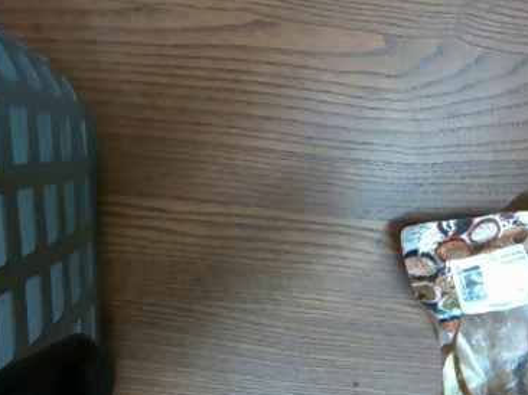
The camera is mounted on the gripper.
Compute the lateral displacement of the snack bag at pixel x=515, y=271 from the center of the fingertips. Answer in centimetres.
About 11.5 centimeters to the right, I think.
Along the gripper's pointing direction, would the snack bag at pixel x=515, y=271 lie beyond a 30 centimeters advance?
No
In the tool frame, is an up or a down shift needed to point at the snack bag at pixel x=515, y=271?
Move the gripper down.
